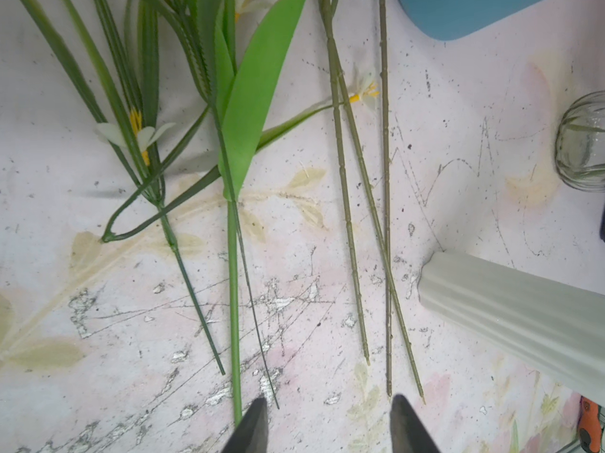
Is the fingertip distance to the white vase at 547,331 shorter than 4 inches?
no
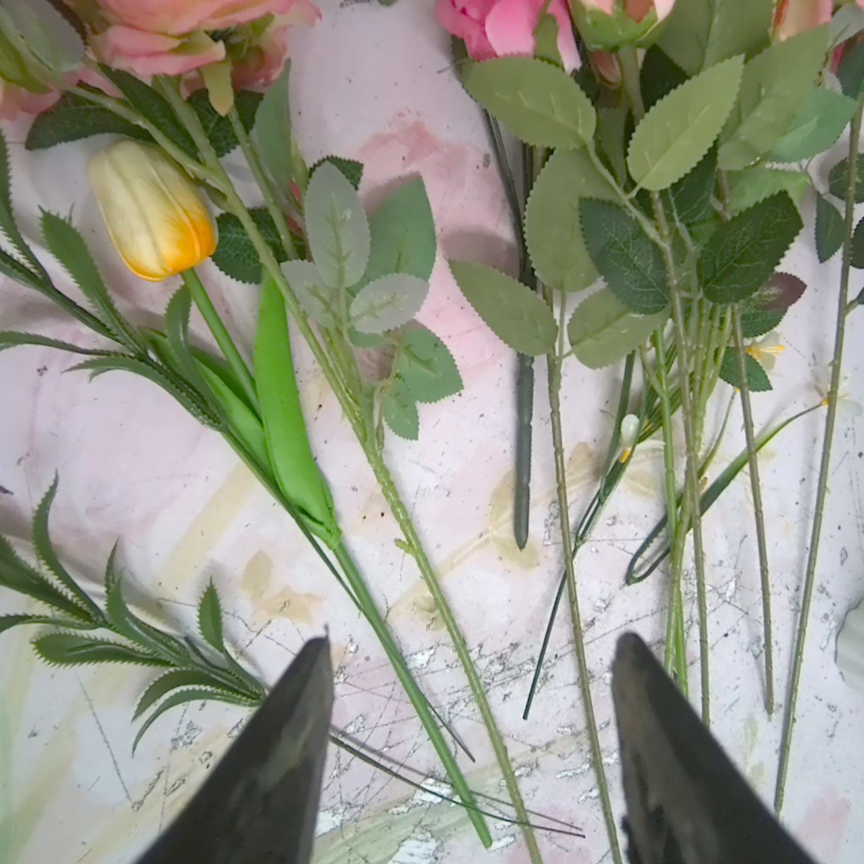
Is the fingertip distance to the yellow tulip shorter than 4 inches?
no
